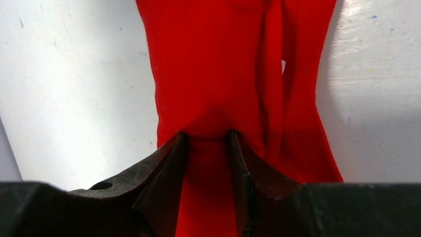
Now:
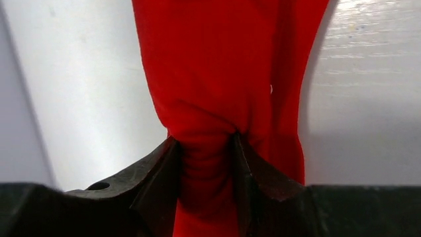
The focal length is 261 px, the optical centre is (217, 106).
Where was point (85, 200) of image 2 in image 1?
on the gripper
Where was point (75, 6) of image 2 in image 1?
[46, 12]
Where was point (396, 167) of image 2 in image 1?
[340, 98]
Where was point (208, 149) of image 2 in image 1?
moved
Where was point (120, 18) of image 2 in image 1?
[91, 15]
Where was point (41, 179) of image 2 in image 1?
hidden
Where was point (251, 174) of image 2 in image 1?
on the gripper
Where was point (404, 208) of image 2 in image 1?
on the gripper
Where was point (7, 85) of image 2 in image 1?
out of view
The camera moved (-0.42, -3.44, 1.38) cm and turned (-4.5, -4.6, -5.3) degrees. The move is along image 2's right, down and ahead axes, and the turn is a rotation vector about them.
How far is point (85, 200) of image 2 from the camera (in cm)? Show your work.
Match in image 1: it moves with the camera, so can't triangulate
Estimated depth ≈ 4.3 cm
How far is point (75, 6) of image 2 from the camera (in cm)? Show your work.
Match in image 1: (46, 12)
Lens distortion: small
Without the rotation = (46, 12) rotated by (4.5, 4.6, 5.3) degrees = (79, -21)
Disparity in y = -21 - 6 = -27 px
Pixels from centre = -21 - 106 = -127 px
Depth = (focal length * move down - pixels from centre * move ahead) / disparity = (261 * (-3.44) - (-127) * 1.38) / (-27) = (-897.84 - (-175.26)) / (-27) = -722.58 / (-27) = 26.8 cm
